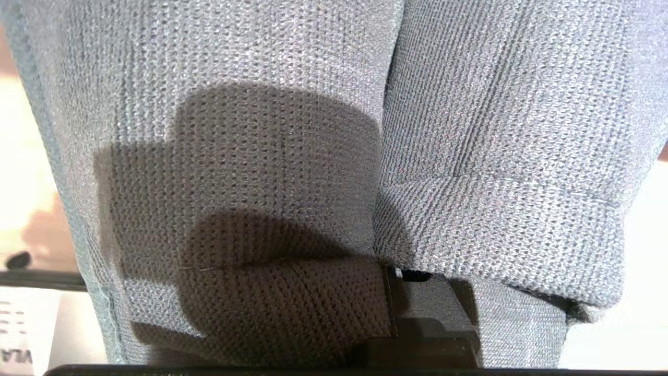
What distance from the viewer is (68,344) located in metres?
0.346

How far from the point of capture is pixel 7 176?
23.25 inches

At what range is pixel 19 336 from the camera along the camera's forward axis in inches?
13.42

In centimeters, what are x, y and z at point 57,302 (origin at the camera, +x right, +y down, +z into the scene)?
(-28.9, 11.8, 34.3)

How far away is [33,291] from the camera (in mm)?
342

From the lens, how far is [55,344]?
34.5 cm

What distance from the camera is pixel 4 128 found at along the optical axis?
59.9 cm

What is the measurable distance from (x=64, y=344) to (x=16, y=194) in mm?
403

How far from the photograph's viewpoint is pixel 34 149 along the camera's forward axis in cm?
59.7

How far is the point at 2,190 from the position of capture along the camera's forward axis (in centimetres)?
58.8

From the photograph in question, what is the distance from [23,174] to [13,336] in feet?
1.256

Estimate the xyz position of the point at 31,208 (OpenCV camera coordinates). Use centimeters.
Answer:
(-53.9, 3.6, 58.7)

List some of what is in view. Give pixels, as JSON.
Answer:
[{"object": "slippers", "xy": [292, 156]}]

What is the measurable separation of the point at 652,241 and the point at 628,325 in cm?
16.5
